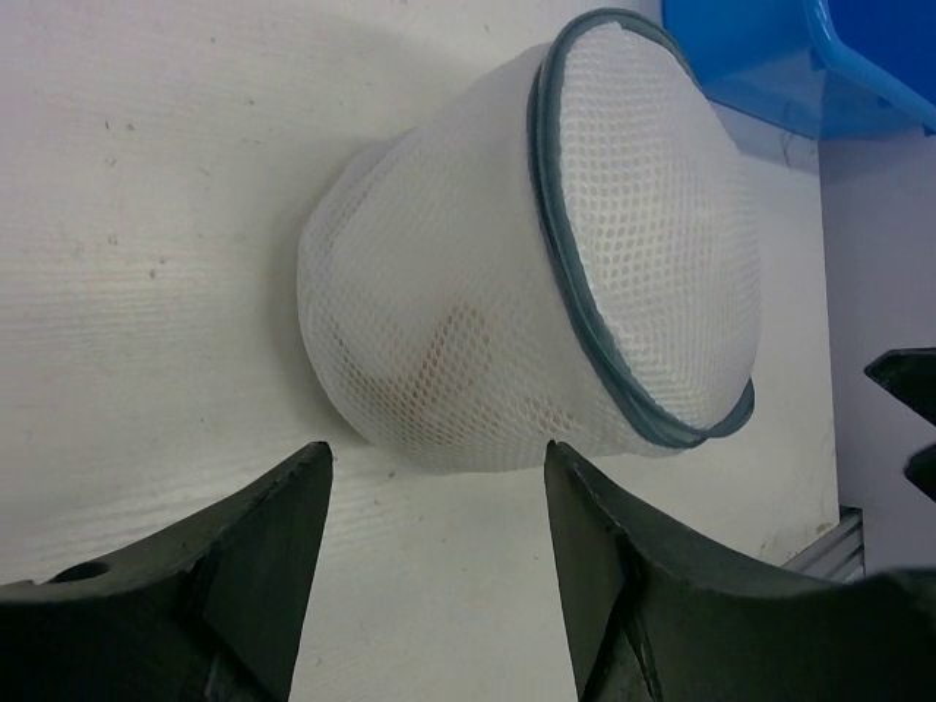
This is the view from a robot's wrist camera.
- forward TCP travel left to the laundry bag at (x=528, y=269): 2.0 inches
- left/right shift for the blue bin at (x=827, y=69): 10.3 inches to the right
- fingertip advance needed to reach the blue bin: 13.5 inches
